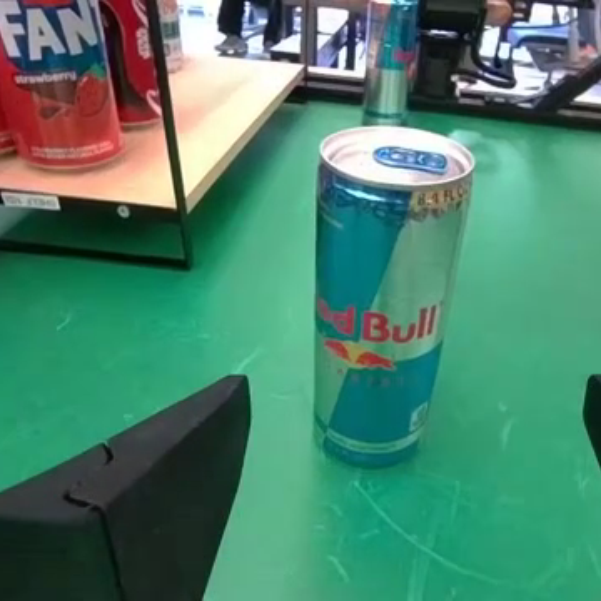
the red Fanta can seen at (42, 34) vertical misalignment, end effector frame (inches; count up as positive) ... 4
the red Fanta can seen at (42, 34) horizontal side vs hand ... left
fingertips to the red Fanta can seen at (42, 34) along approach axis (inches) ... 9
